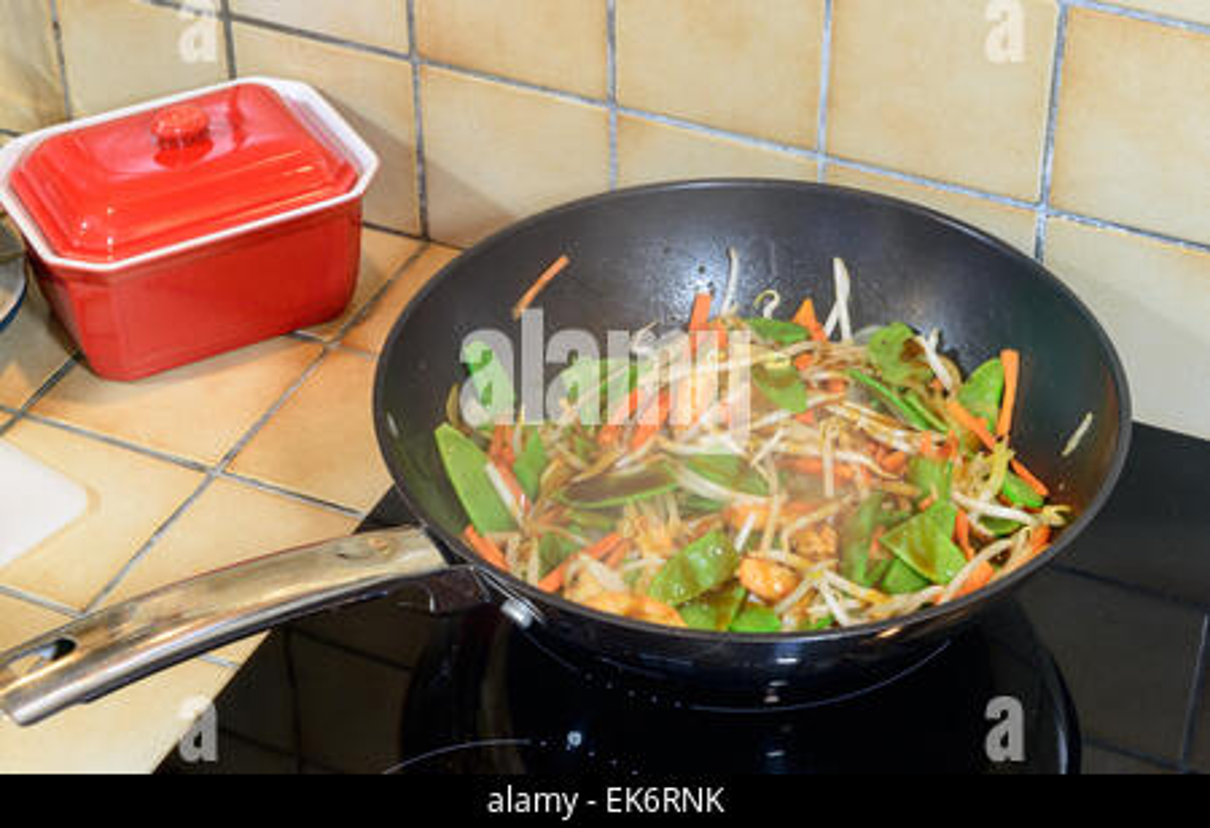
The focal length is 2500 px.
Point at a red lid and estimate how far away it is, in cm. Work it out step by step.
Position in the image: (178, 176)
Edge pixels: (22, 202), (332, 146)
Span in the image = sqrt((332 - 22)^2 + (202 - 146)^2) = 315 px
Actual span ≈ 14.5 cm
Distance = focal length * actual span / span in the image = 2500 * 14.5 / 315 = 115.1 cm
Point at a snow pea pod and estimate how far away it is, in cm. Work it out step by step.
Position in the image: (619, 487)
Edge pixels: (560, 498), (673, 479)
Span in the image = sqrt((673 - 560)^2 + (498 - 479)^2) = 115 px
Actual span ≈ 5.0 cm
Distance = focal length * actual span / span in the image = 2500 * 5.0 / 115 = 108.7 cm
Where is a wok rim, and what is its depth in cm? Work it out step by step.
Position in the image: (708, 635)
Edge pixels: (375, 409), (1127, 436)
Span in the image = sqrt((1127 - 375)^2 + (436 - 409)^2) = 752 px
Actual span ≈ 28.6 cm
Distance = focal length * actual span / span in the image = 2500 * 28.6 / 752 = 95.1 cm
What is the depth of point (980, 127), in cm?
110.1
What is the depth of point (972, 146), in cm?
110.8
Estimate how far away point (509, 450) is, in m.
1.110
